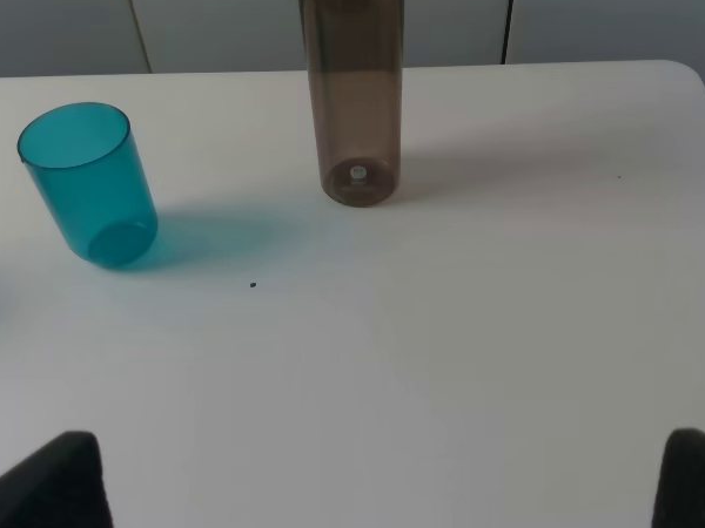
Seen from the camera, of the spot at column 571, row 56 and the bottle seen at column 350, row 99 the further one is the spot at column 571, row 56.
